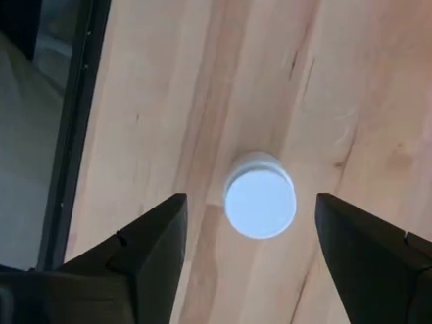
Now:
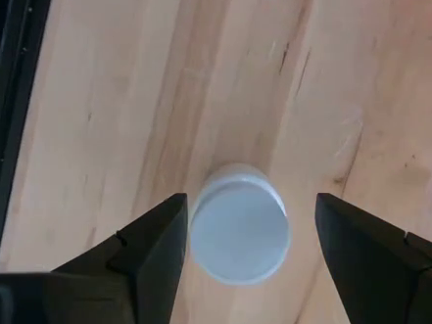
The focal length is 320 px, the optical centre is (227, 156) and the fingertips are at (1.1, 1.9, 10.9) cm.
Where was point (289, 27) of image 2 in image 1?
[297, 40]
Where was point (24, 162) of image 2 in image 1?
[88, 153]
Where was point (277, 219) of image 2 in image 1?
[286, 194]
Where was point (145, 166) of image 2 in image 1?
[183, 154]
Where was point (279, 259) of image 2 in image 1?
[289, 221]
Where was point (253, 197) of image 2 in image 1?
[268, 177]
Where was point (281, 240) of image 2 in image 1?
[289, 208]
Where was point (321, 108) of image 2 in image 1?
[324, 106]
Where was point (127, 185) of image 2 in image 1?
[169, 169]
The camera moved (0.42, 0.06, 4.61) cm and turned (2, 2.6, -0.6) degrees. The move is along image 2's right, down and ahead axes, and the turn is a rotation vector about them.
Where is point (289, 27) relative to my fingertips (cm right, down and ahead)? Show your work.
Match in image 1: (297, 40)
Lens distortion: small
Corrected for the turn = (297, 40) rotated by (-2, -2.6, 0.6) degrees = (282, 54)
Parallax in y = 54 - 27 = 27 px
Pixels from centre = 54 - 156 = -102 px
Depth = (focal length * move down - pixels from centre * move ahead) / parallax = (320 * 0.06 - (-102) * 4.61) / 27 = (19.2 - (-470.22)) / 27 = 489.42 / 27 = 18.1 cm
Right of the camera = (x - centre x) * depth / focal length = (289 - 227) * 18.1 / 320 = 3.5 cm
Down from the camera = (y - centre y) * depth / focal length = (27 - 156) * 18.1 / 320 = -7.3 cm
Offset = (right, down, depth) - fingertips = (3.5, -7.3, 18.1) - (1.1, 1.9, 10.9) = (2.4, -9.2, 7.2) cm
Would closing now pinch that exact spot? no
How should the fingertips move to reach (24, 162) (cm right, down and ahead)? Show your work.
Match in image 1: (88, 153)
Lens distortion: small
Corrected for the turn = (88, 153) rotated by (-2, -2.6, 0.6) degrees = (70, 163)
Parallax in x = 70 - 24 = 46 px
Pixels from centre = 70 - 227 = -157 px
Depth = (focal length * move right - pixels from centre * move ahead) / parallax = (320 * 0.42 - (-157) * 4.61) / 46 = (134.4 - (-723.77)) / 46 = 858.17 / 46 = 18.7 cm
Right of the camera = (x - centre x) * depth / focal length = (24 - 227) * 18.7 / 320 = -11.9 cm
Down from the camera = (y - centre y) * depth / focal length = (162 - 156) * 18.7 / 320 = 0.4 cm
Offset = (right, down, depth) - fingertips = (-11.9, 0.4, 18.7) - (1.1, 1.9, 10.9) = (-13.0, -1.5, 7.8) cm
Would closing now pinch that exact spot? no
